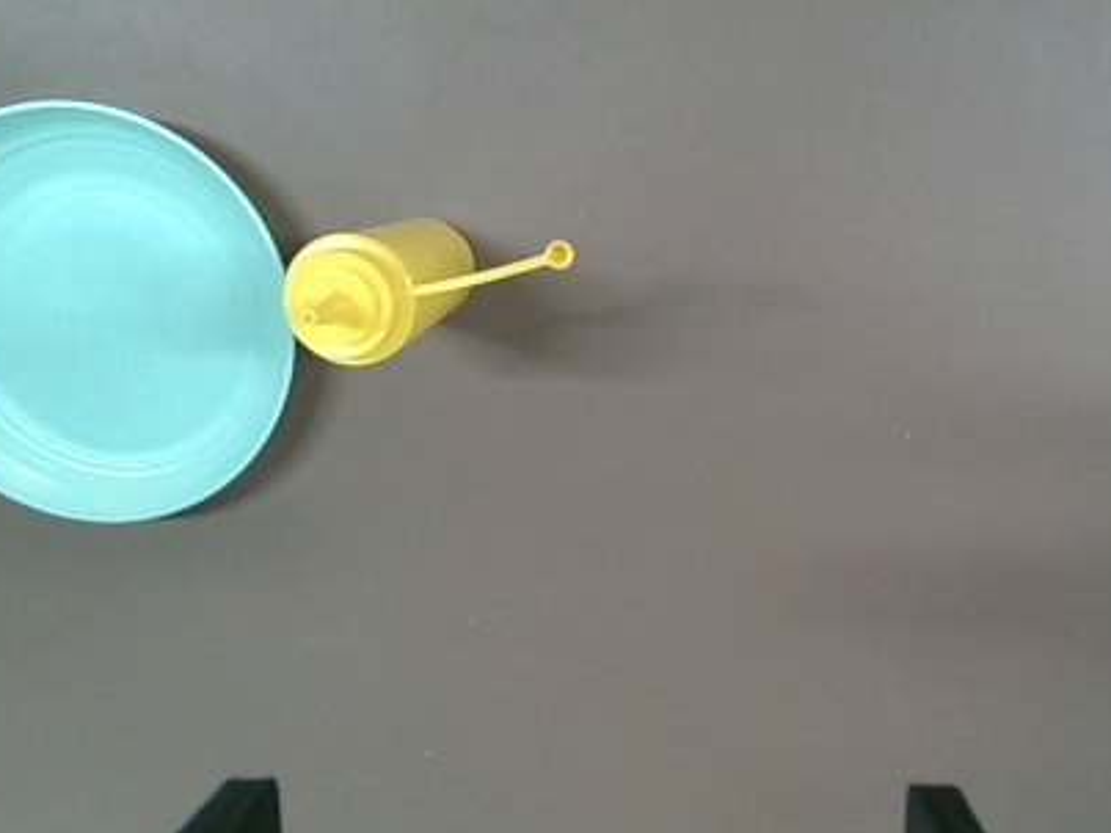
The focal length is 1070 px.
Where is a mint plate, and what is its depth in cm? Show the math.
Pixel: (81, 307)
Endpoints: (82, 103), (82, 519)
Apparent size = 519 - 103 = 416 px
Physical size ≈ 20.0 cm
Depth = focal length * physical size / apparent size = 1070 * 20.0 / 416 = 51.4 cm
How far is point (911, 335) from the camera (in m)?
0.521
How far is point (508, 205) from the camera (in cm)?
50.8
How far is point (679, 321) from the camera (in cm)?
52.0
